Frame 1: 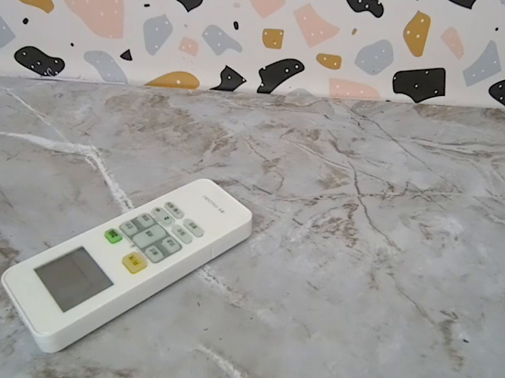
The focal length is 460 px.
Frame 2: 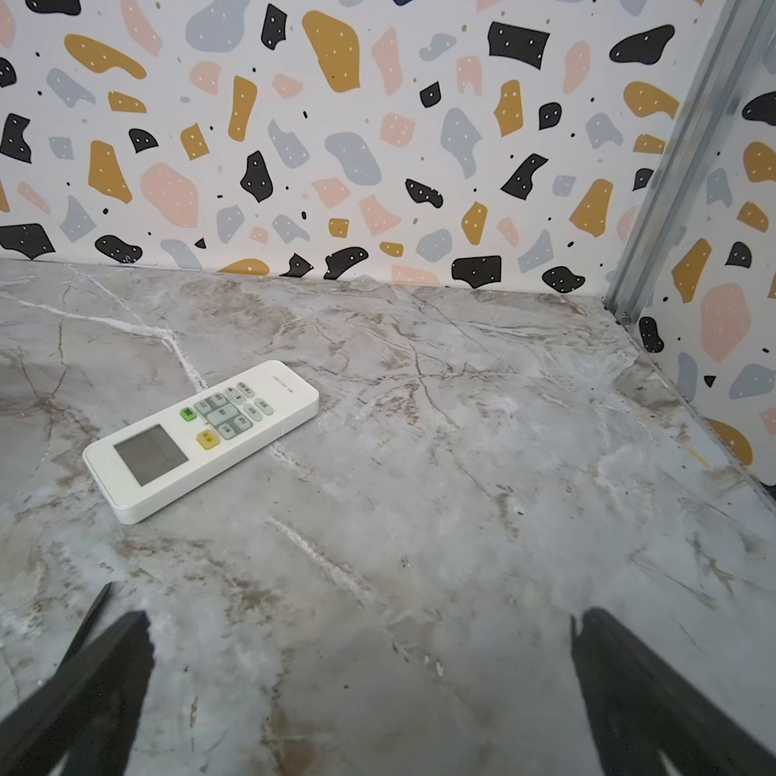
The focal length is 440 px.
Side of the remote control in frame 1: left.
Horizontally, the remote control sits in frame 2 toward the left.
